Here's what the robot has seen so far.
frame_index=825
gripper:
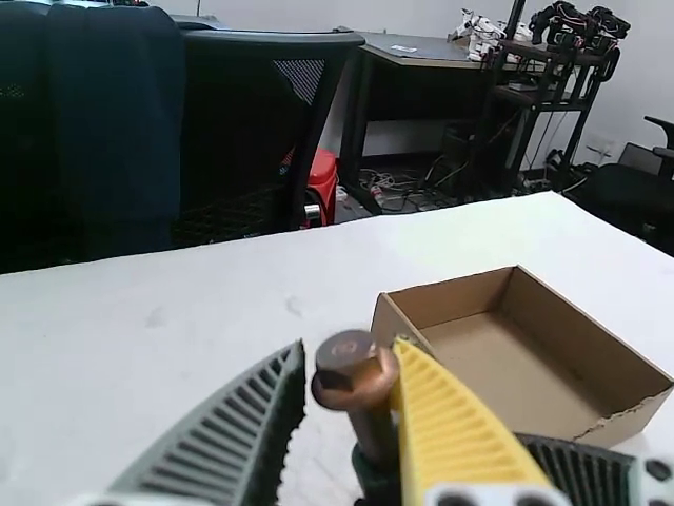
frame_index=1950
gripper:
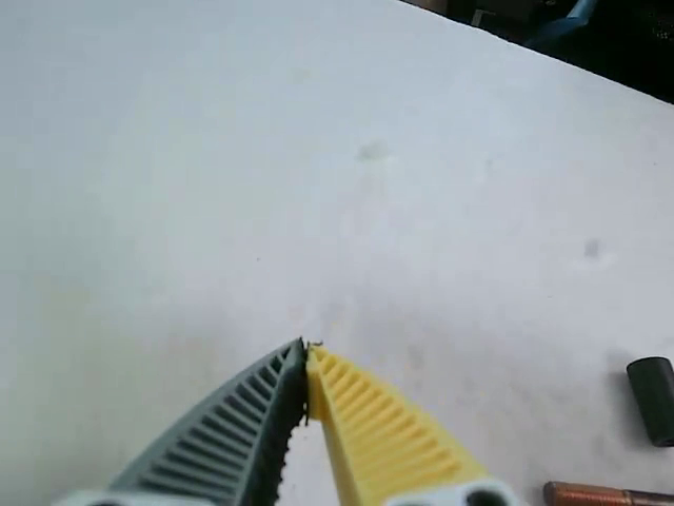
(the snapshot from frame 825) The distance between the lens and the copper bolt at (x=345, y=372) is 4 inches.
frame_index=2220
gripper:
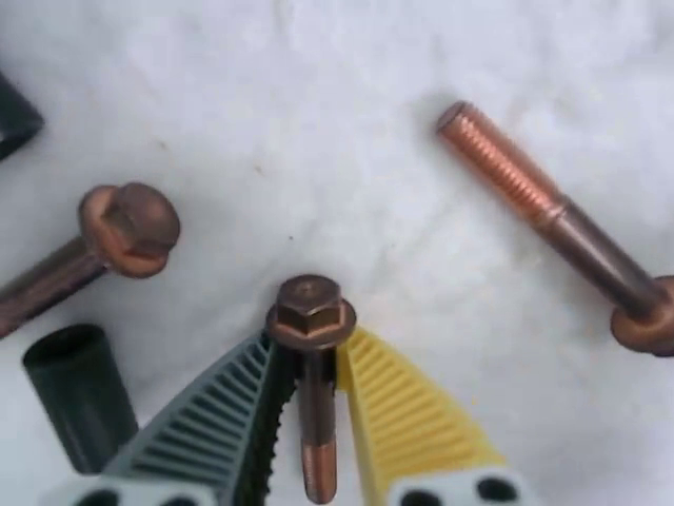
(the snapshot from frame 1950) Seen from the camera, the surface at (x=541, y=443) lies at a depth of 8 inches.
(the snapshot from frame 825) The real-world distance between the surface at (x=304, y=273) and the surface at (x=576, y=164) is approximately 115 inches.
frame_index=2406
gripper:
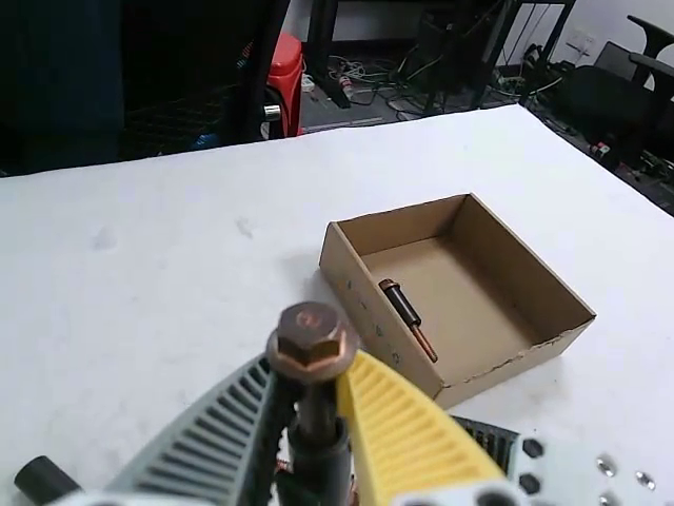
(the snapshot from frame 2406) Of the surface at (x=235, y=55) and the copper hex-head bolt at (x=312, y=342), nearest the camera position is the copper hex-head bolt at (x=312, y=342).
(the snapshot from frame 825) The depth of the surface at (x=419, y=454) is 3 inches.
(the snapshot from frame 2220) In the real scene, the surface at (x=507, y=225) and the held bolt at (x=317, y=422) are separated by 3 inches, point to point.
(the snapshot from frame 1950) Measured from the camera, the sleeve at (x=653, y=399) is 8 inches away.
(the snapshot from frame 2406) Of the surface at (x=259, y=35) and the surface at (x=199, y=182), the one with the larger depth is the surface at (x=259, y=35).
